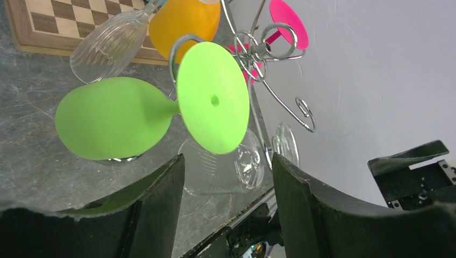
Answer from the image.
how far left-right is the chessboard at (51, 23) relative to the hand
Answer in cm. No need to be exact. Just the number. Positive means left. 29
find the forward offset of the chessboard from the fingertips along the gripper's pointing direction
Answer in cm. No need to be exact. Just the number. 29
